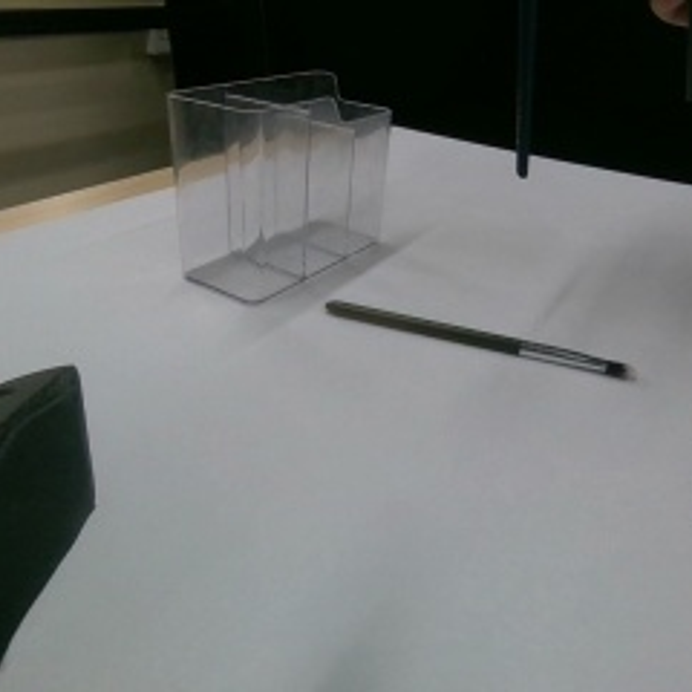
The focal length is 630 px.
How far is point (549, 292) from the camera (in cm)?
36.6
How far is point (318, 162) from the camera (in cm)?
33.1
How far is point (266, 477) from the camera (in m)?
0.225
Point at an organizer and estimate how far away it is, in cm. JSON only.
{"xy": [278, 145], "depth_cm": 30.1}
